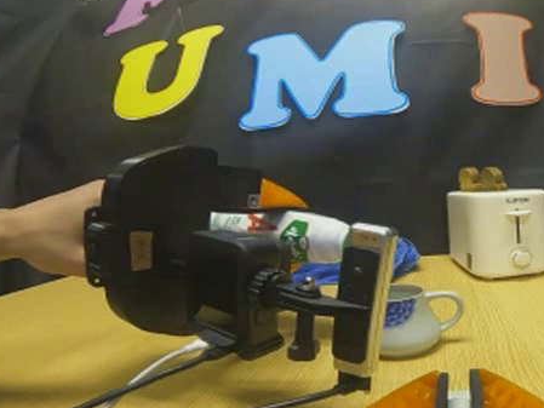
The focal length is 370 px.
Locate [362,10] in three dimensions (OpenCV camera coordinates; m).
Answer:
(0.148, -0.531, 0.739)

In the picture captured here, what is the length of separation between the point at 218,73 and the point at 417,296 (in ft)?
2.66

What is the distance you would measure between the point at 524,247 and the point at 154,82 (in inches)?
41.40

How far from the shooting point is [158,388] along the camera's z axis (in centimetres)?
29.2

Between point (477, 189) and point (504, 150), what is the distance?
0.542ft

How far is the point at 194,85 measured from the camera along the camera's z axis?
0.92 m

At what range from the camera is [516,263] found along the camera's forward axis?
450 millimetres

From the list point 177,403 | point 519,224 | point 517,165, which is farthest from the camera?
point 517,165

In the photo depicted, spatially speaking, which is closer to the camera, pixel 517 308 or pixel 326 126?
pixel 517 308

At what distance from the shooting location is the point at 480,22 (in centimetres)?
63.8

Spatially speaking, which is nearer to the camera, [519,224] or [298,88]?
[519,224]

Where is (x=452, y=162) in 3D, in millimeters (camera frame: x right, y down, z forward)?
(358, -102, 678)

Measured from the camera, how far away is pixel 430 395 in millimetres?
98

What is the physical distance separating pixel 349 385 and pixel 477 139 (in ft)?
2.18

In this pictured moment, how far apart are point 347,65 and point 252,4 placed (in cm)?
39.9

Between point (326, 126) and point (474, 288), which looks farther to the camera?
point (326, 126)

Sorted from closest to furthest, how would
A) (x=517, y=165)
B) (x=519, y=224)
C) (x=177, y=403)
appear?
(x=177, y=403) → (x=519, y=224) → (x=517, y=165)

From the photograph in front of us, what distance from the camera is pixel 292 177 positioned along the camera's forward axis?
80.9 centimetres

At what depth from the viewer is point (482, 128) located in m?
0.65

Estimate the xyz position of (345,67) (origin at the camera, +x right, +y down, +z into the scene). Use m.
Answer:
(0.132, -0.347, 0.756)

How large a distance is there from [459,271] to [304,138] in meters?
0.45

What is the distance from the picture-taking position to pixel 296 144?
80.3 cm

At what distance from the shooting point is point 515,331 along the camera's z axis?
0.933 ft
